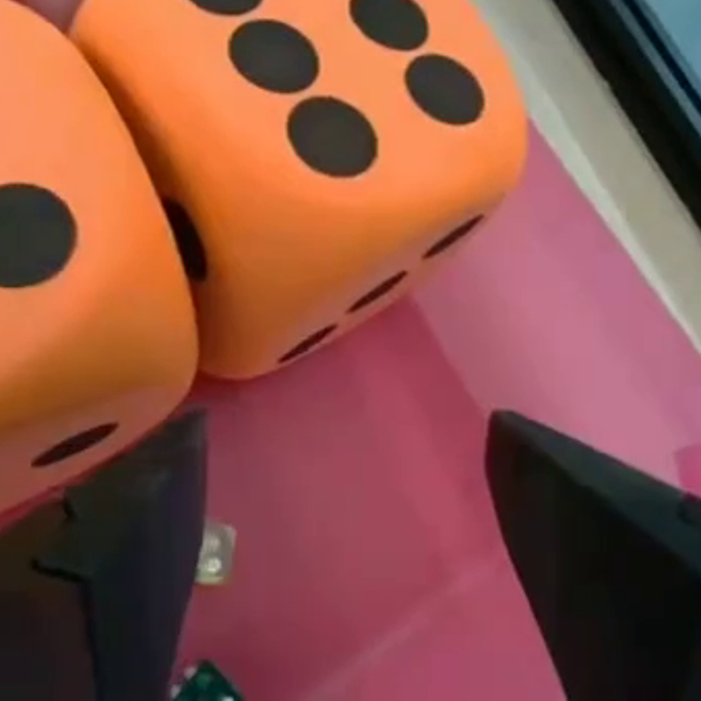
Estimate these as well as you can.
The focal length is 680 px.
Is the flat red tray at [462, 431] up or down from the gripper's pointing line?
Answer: down
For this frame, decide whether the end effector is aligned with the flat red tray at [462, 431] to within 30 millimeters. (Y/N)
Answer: N
